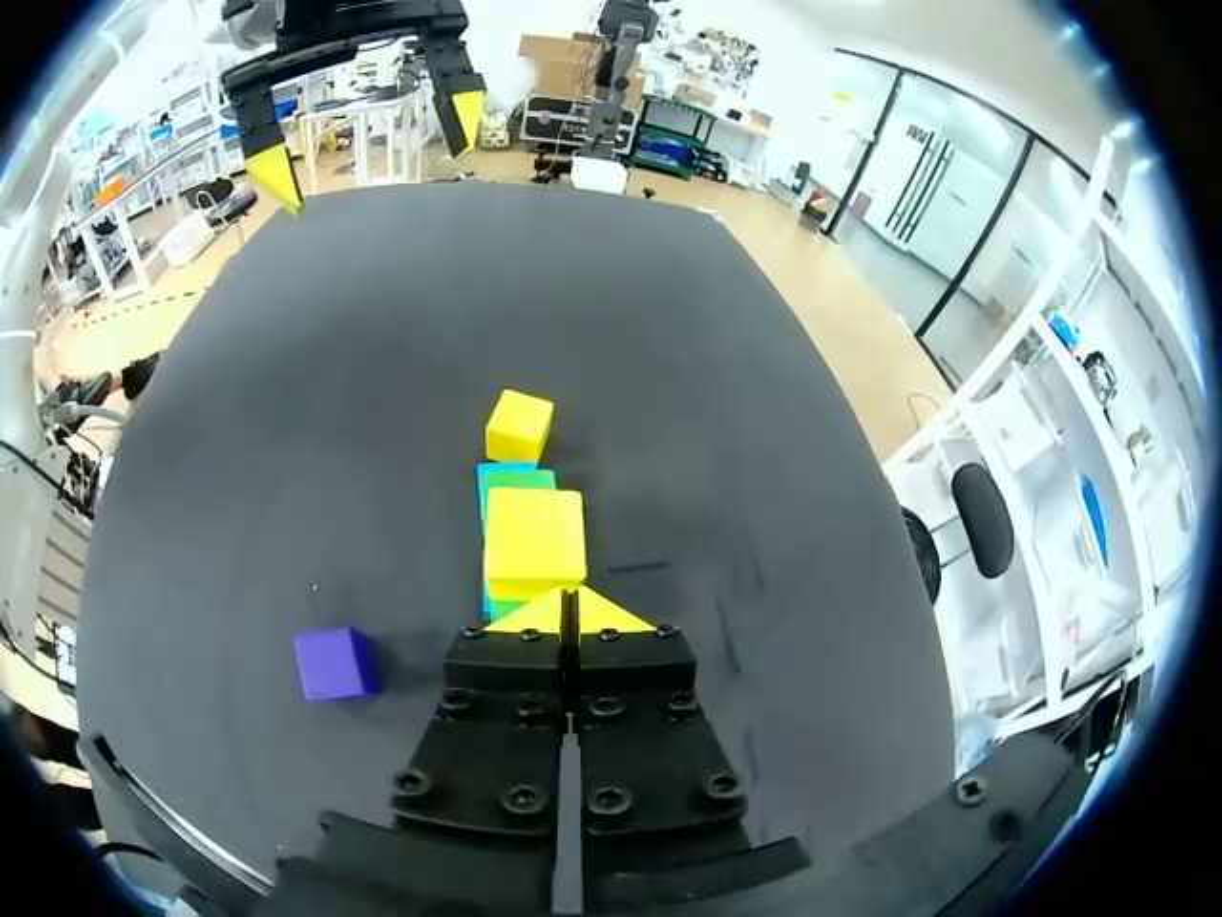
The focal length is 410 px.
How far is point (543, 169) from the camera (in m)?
2.328
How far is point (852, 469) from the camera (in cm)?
29.2
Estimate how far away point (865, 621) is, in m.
0.213
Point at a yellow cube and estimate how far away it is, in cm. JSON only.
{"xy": [520, 425], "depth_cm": 21.4}
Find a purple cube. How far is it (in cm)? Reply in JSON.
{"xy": [337, 667], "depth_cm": 12.5}
